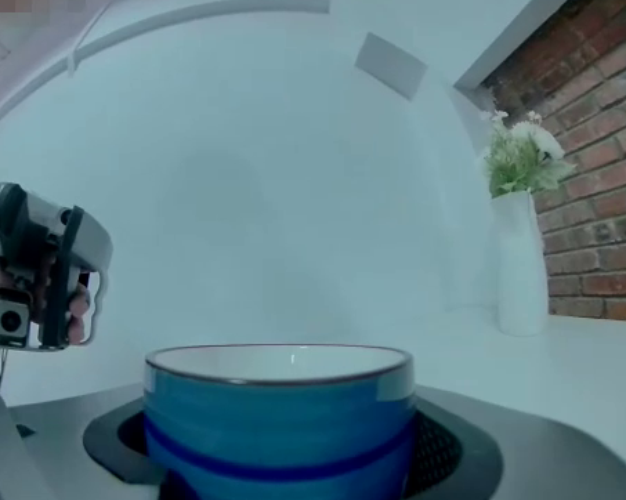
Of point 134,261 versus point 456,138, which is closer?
point 134,261

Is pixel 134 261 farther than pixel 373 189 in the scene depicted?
No

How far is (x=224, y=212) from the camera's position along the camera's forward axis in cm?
45.2

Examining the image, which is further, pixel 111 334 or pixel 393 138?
pixel 393 138

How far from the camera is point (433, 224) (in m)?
0.56

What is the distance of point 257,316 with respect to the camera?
42.8cm

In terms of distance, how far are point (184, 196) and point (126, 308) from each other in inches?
12.04

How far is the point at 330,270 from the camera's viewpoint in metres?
0.48

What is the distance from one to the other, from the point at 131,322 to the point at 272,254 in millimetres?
377

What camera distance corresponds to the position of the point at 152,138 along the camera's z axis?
443 mm

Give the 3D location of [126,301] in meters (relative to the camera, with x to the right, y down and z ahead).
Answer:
(-0.436, 0.114, 0.366)

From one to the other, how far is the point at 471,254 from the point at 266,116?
672 mm

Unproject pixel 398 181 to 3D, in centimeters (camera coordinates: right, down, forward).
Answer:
(23.8, -19.0, 56.0)

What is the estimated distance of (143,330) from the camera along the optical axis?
36.4cm

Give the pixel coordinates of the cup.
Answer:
(278, 428)

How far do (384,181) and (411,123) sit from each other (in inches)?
10.47

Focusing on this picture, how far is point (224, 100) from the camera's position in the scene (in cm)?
50.2

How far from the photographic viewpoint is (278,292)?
447 millimetres
